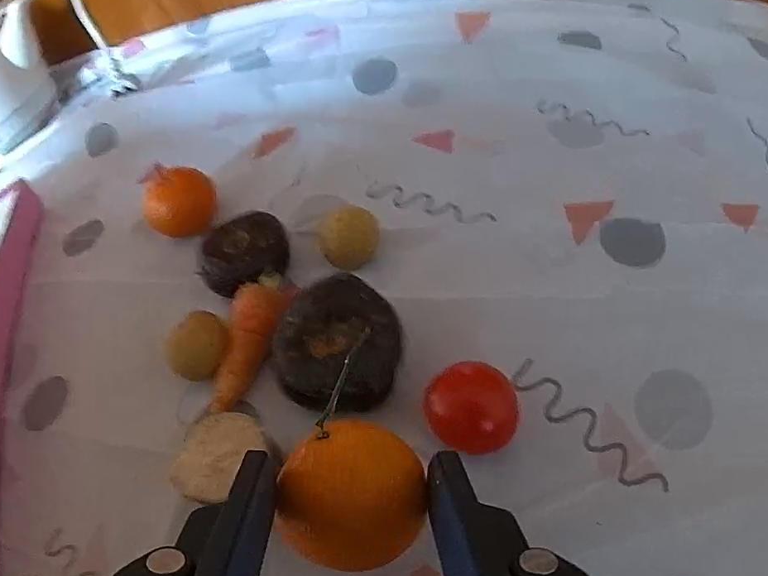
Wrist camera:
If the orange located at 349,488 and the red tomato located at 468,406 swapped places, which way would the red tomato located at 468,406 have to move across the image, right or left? left
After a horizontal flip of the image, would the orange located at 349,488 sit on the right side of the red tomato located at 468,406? yes
